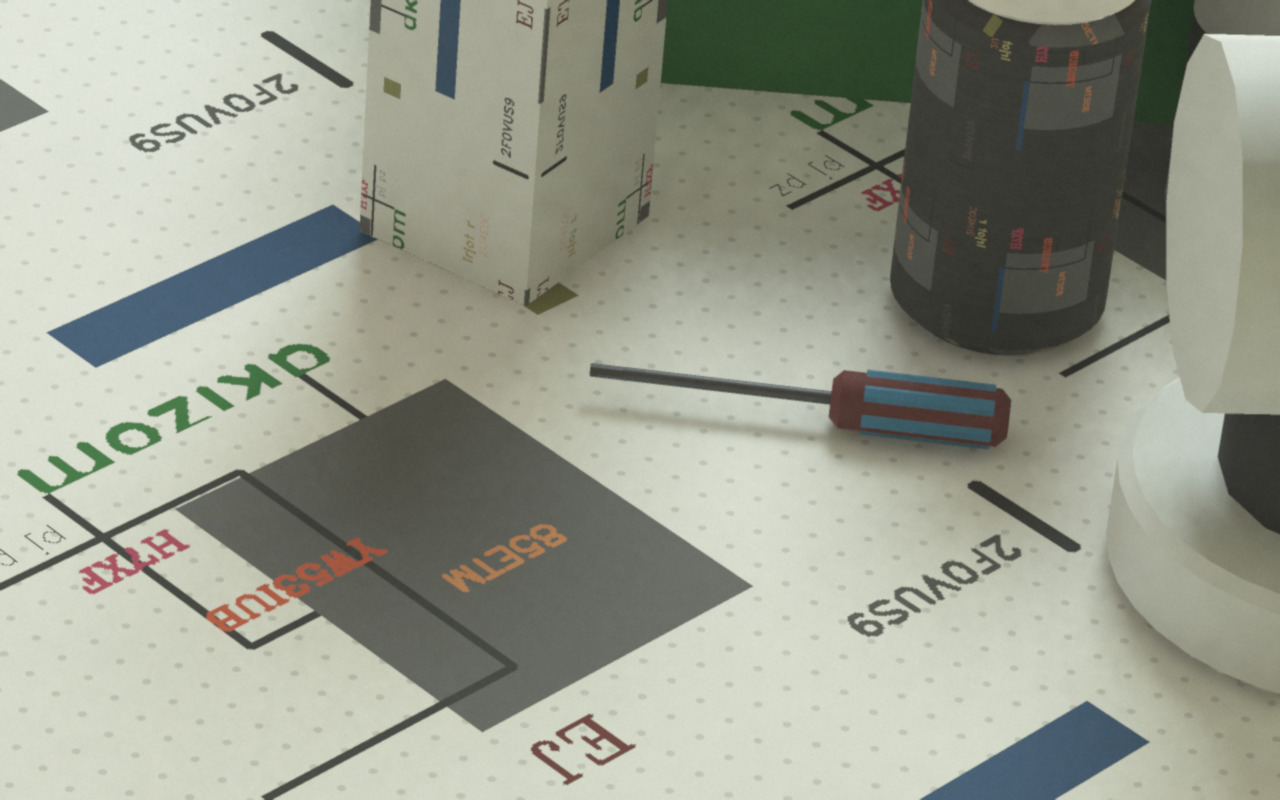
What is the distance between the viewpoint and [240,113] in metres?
1.712

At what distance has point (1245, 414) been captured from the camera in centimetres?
149.9

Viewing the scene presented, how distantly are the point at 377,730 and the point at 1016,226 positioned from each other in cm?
27.4

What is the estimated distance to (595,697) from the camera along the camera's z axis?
1475 mm

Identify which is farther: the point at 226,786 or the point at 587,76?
the point at 587,76

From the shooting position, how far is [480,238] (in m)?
1.629

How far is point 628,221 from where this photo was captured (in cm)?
166.7

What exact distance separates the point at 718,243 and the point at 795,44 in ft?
0.323

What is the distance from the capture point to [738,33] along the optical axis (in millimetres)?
1733

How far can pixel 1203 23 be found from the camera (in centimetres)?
166.0

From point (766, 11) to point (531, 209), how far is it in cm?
15.6

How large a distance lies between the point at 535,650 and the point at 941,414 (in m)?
0.162

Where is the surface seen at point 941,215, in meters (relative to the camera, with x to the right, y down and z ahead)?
(0.092, -0.056, 1.603)

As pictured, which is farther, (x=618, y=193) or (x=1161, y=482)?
(x=618, y=193)

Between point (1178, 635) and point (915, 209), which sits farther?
point (915, 209)

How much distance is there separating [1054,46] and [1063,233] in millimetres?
69

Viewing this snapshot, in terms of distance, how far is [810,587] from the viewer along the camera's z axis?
152.4 centimetres

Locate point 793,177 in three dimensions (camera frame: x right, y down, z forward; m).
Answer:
(0.050, -0.072, 1.704)

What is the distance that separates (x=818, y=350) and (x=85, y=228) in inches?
9.24

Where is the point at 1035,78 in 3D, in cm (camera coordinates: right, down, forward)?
(11.8, -9.6, 156.4)

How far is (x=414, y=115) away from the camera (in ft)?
5.319
